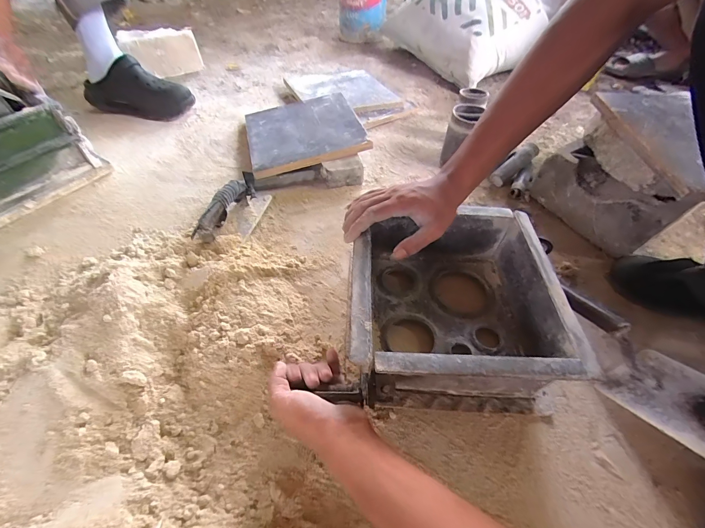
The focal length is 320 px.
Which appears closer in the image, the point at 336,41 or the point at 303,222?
the point at 303,222

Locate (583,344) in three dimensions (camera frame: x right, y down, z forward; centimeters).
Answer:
(23.0, 8.0, 32.3)

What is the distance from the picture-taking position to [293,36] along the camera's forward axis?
120.3cm

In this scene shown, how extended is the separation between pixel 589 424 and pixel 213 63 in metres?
1.220

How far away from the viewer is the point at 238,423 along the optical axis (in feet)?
1.179

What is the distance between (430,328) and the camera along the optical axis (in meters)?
0.435

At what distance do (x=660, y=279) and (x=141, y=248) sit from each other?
767 mm

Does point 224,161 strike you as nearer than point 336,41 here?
Yes

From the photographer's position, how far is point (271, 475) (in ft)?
1.091

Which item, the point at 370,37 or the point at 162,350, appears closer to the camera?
the point at 162,350

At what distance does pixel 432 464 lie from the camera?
34.7cm

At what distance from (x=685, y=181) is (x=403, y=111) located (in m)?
0.608

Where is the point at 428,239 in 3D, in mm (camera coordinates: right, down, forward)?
(94, -31, 400)

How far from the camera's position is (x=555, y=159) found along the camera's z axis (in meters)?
0.550

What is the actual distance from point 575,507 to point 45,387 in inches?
21.57

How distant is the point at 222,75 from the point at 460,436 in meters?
1.056

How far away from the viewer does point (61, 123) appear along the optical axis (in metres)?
0.520

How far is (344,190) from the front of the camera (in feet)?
2.070

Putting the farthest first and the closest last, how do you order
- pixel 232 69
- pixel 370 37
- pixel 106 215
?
pixel 370 37
pixel 232 69
pixel 106 215

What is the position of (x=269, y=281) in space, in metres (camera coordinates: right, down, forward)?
(-0.118, 0.025, 0.462)

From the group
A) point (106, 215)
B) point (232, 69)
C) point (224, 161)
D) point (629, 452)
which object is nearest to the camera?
point (629, 452)

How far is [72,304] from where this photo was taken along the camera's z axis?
410mm

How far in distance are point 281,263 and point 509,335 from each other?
1.098 feet
